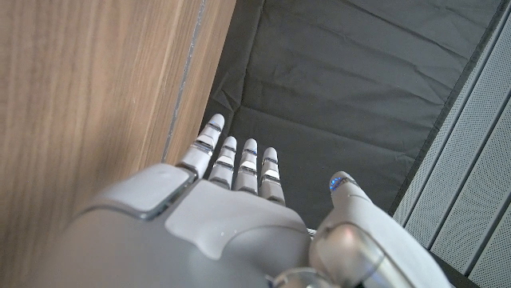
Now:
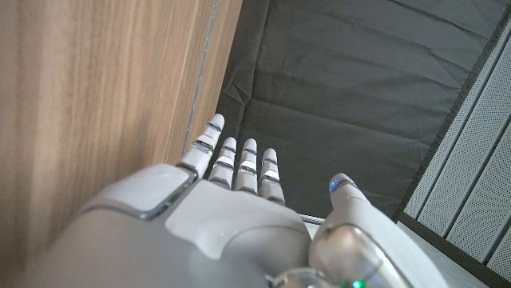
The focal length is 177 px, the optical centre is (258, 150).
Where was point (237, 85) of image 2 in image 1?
[226, 91]
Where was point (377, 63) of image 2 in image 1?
[365, 77]
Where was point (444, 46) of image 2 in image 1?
[428, 64]
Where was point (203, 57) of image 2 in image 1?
[187, 62]
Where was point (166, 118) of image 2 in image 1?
[141, 125]
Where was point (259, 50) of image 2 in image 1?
[250, 58]
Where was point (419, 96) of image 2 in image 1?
[405, 110]
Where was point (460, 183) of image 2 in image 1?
[444, 195]
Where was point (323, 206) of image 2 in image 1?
[311, 216]
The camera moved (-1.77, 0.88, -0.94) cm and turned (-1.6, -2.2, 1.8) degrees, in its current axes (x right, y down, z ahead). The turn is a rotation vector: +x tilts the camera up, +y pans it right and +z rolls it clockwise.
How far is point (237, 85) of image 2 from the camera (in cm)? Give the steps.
Match in image 1: (226, 91)
Lens distortion: small
With the camera's turn undone = (226, 91) rotated by (1.6, 2.2, -1.8) degrees = (231, 87)
Shift in x = 231 - 237 = -6 px, too small to triangulate
Estimated depth ≈ 60.6 cm
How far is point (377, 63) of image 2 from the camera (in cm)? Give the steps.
Match in image 1: (365, 77)
Lens distortion: small, but non-square pixels can throw off triangulation
Estimated depth ≈ 61.0 cm
